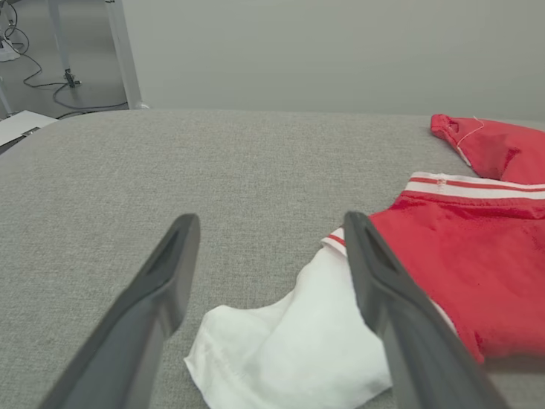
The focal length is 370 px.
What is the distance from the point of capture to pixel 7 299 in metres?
0.198

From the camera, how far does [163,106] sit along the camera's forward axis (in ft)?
2.093

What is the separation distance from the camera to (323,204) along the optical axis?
26.0 centimetres

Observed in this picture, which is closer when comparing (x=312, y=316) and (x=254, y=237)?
(x=312, y=316)

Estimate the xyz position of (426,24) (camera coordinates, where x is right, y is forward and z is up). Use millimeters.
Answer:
(217, 515, 254)

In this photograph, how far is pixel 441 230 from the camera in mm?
225

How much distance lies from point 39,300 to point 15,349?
1.14 inches

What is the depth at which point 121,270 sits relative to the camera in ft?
0.699

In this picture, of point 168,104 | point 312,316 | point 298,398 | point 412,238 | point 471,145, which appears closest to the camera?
point 298,398

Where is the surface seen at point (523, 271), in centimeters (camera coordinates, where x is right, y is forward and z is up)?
(13.1, 19.2, -3.5)

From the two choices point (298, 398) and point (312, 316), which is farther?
point (312, 316)

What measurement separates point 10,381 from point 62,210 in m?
0.124

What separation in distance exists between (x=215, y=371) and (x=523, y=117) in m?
0.644

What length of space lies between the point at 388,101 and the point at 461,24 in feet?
0.465

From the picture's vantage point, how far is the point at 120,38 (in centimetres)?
57.1

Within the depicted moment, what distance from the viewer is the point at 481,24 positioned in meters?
0.509

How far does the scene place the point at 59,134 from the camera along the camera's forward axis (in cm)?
35.2

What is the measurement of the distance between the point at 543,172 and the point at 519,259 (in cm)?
11.7

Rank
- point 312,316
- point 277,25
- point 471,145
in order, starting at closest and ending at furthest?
1. point 312,316
2. point 471,145
3. point 277,25

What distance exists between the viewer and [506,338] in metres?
0.161

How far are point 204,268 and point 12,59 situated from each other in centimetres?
169.0

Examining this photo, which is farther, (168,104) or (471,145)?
(168,104)

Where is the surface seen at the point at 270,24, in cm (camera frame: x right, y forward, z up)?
(-0.4, 53.4, 26.8)
